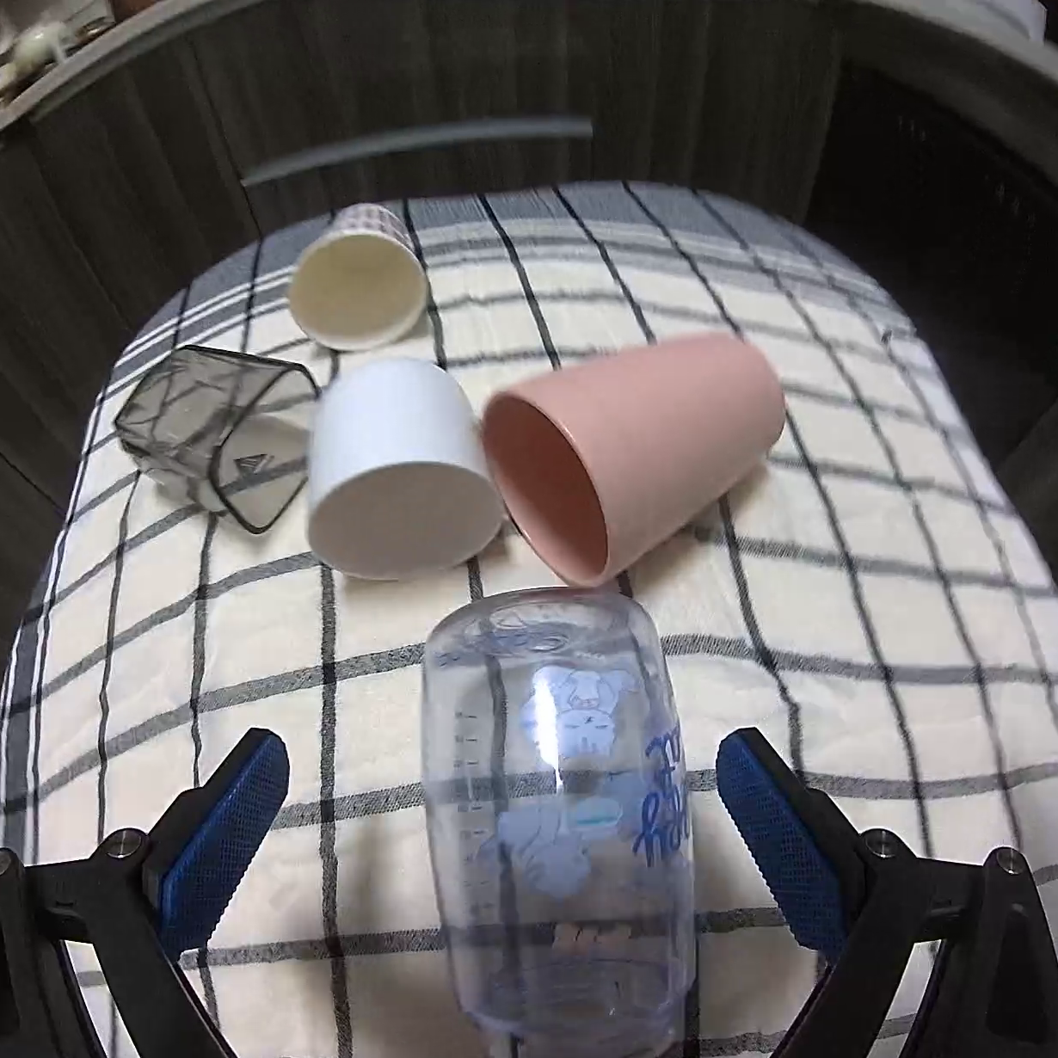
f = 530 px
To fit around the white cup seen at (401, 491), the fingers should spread 6cm.
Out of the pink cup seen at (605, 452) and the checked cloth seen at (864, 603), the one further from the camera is the checked cloth.
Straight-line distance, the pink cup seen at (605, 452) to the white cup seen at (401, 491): 6cm.
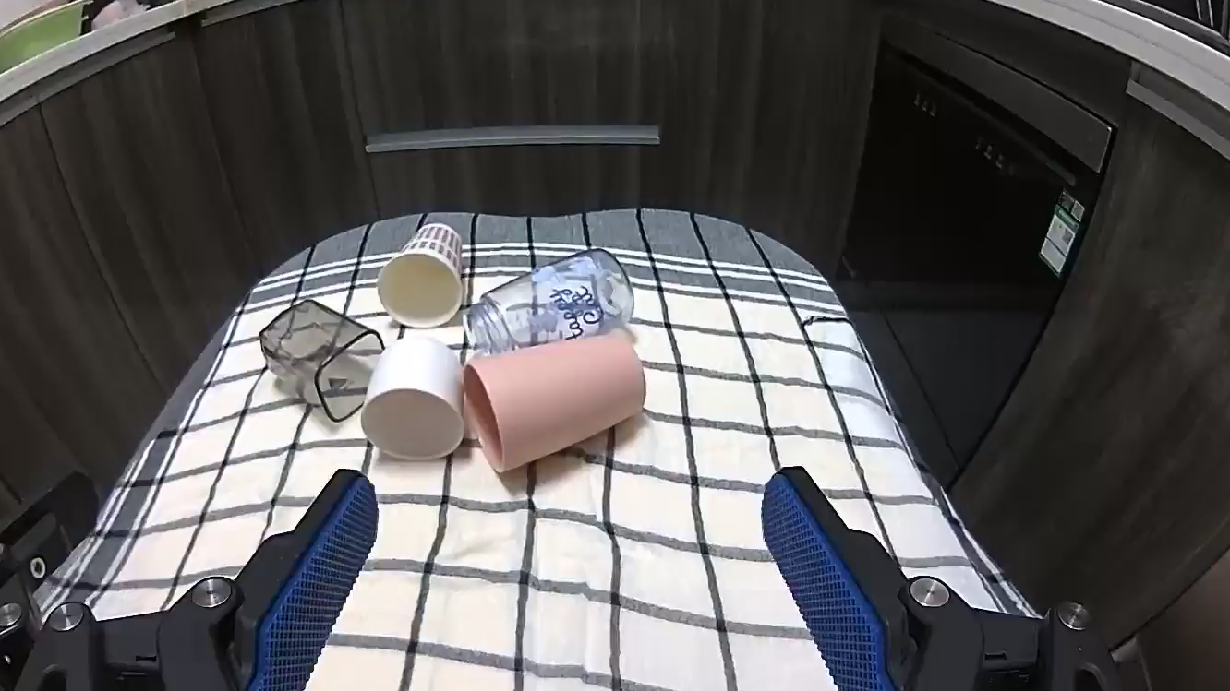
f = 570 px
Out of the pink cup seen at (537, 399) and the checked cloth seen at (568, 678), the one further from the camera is the pink cup.
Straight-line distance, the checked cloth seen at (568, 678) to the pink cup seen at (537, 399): 16cm.
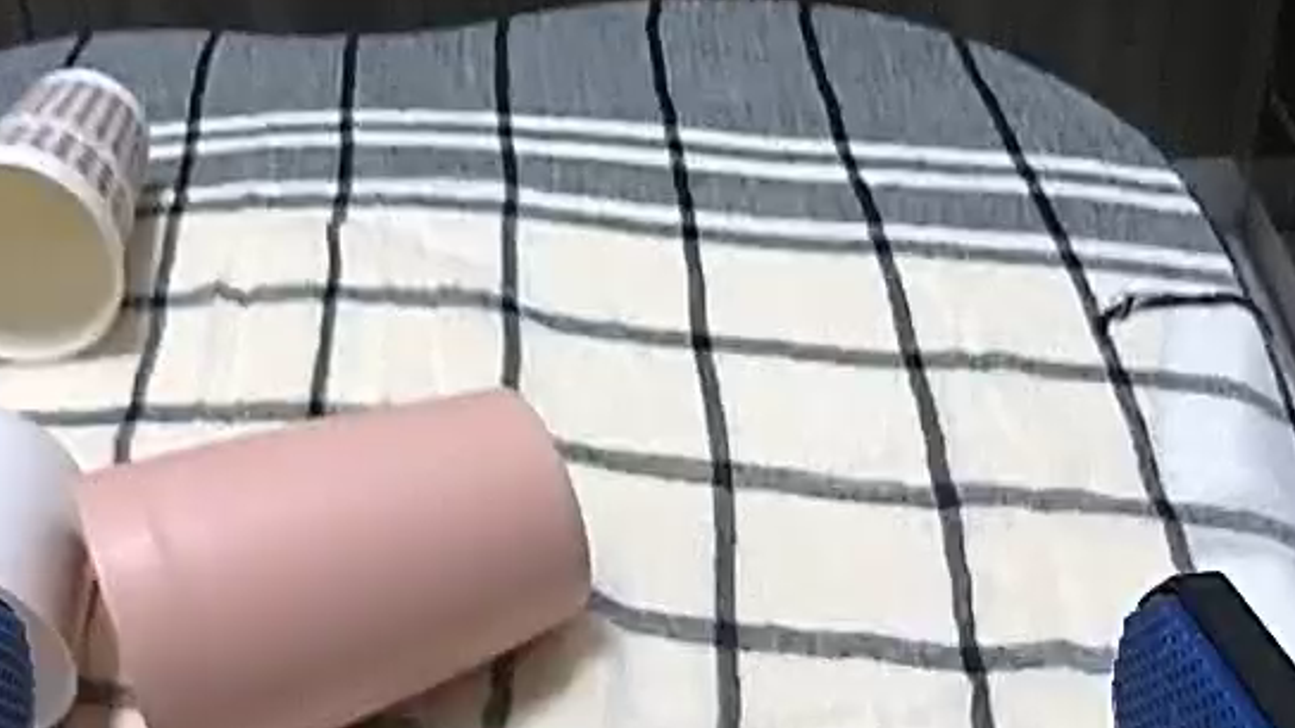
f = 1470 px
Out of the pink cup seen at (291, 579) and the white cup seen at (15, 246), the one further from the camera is the white cup.
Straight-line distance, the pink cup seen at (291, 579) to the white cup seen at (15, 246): 19cm.
